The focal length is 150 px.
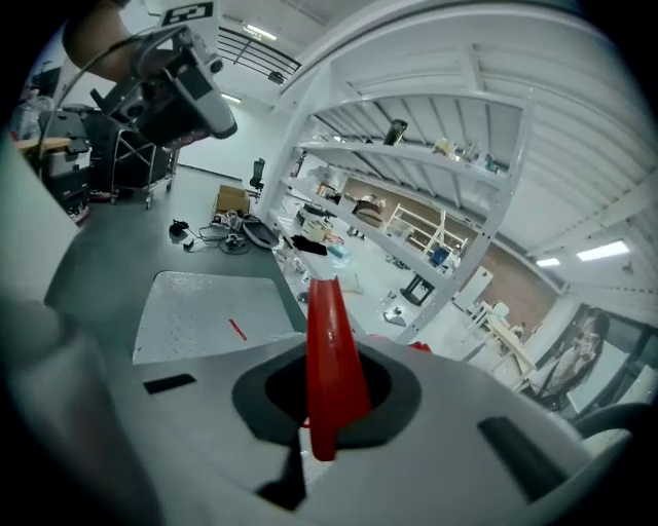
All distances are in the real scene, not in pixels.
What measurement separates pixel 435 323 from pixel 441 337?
403mm

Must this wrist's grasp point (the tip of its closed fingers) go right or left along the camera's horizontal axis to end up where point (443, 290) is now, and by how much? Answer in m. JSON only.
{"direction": "right", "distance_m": 0.414}

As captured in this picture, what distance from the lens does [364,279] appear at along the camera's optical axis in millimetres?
1224

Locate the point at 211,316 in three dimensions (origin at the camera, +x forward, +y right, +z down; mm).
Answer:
(541, -510, 253)

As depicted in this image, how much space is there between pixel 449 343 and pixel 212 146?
756.7 centimetres

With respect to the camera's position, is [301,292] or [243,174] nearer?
[301,292]

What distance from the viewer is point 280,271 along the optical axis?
133.7 centimetres

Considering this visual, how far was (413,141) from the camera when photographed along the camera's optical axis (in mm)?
1099

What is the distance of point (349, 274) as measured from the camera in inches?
46.50

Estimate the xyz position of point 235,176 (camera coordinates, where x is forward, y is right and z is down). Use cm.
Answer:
(433.4, -315.8, -270.4)

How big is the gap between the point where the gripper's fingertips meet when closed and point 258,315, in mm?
699

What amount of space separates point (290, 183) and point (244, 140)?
435.1 centimetres

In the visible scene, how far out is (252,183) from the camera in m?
3.92

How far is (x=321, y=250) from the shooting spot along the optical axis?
4.281 ft

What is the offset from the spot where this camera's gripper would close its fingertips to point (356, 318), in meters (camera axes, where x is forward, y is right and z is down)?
(0.660, 0.137, 0.266)

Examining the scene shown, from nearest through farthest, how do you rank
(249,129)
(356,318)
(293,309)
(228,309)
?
1. (228,309)
2. (356,318)
3. (293,309)
4. (249,129)

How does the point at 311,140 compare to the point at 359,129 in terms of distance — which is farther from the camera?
the point at 311,140

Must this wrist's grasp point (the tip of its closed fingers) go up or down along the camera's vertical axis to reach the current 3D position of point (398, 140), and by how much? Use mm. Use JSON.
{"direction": "up", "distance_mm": 707}

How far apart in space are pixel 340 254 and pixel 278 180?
1.22 meters

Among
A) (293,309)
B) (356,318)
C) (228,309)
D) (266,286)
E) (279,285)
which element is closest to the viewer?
(228,309)

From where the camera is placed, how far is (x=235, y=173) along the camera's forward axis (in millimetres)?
4274

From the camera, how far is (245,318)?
624mm

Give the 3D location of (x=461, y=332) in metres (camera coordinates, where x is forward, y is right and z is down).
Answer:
(2.617, 2.848, 1.644)

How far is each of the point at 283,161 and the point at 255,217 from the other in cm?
74.9

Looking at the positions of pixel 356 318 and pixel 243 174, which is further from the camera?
pixel 243 174

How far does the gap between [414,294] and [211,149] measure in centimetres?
695.0

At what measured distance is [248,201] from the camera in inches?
72.49
